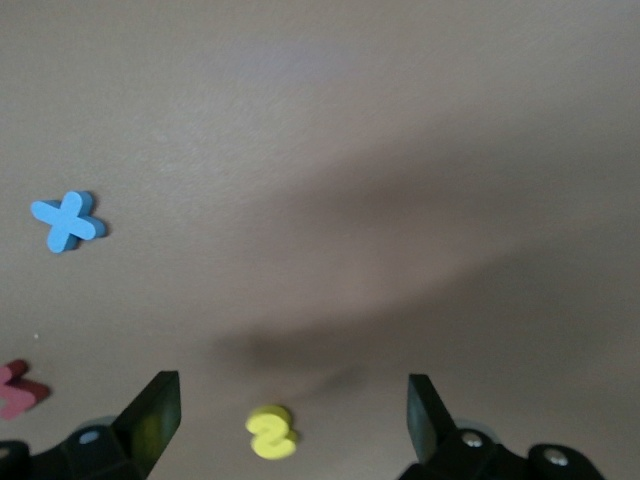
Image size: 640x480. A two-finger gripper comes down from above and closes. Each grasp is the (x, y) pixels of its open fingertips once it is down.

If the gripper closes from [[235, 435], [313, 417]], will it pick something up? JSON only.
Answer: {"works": true}

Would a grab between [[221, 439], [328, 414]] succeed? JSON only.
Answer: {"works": true}

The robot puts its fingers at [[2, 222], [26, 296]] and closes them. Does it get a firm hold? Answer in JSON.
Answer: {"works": false, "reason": "misses"}

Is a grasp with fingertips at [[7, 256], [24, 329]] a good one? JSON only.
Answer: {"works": false, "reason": "misses"}

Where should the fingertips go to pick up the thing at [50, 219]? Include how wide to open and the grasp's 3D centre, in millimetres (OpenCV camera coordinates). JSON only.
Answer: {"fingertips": [[29, 233], [121, 207]], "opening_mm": 47, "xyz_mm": [-114, -10, 176]}

